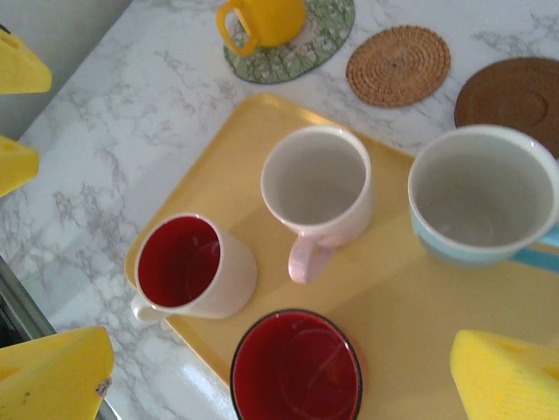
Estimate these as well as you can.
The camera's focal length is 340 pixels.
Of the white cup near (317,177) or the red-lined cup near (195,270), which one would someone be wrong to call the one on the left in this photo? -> The white cup
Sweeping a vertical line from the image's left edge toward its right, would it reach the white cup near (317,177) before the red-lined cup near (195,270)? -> No
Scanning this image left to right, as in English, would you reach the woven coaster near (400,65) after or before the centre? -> After
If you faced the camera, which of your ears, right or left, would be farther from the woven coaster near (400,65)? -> Right
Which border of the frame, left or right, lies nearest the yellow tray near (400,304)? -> Right
